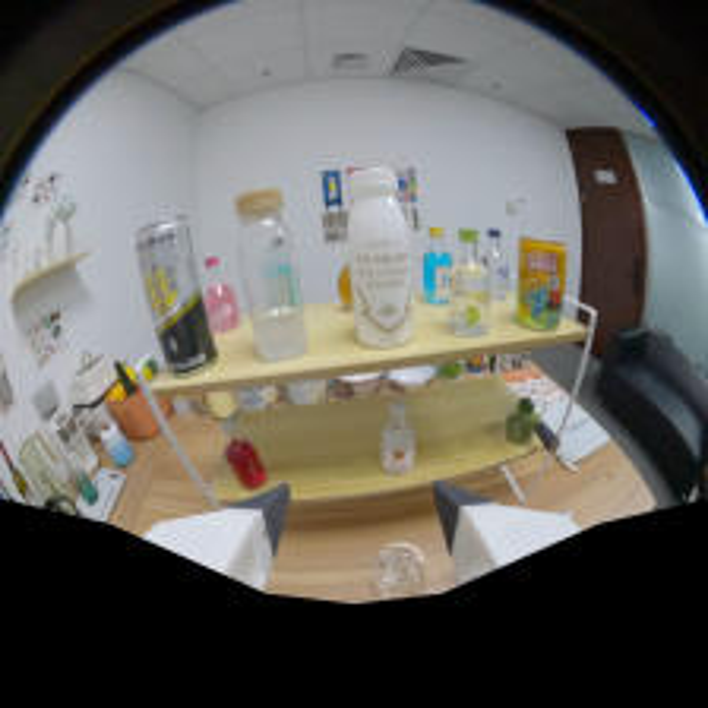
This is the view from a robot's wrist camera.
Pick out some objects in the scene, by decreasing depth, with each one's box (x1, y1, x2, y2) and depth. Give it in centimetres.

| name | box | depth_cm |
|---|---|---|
| orange pen holder | [107, 389, 174, 439] | 56.4 |
| wooden two-tier shelf | [152, 294, 588, 503] | 36.2 |
| pink bottle | [205, 256, 240, 335] | 31.5 |
| clear bottle | [424, 228, 452, 303] | 31.0 |
| clear bottle | [487, 228, 509, 300] | 31.0 |
| clear glass cup | [373, 544, 427, 601] | 29.7 |
| clear bottle | [382, 401, 414, 477] | 28.6 |
| red bottle | [224, 439, 266, 490] | 28.1 |
| clear bottle | [449, 231, 490, 338] | 22.2 |
| yellow can | [518, 237, 566, 329] | 20.5 |
| white bottle | [348, 168, 414, 348] | 19.1 |
| clear bottle | [237, 190, 307, 360] | 18.8 |
| black can | [136, 215, 218, 376] | 17.6 |

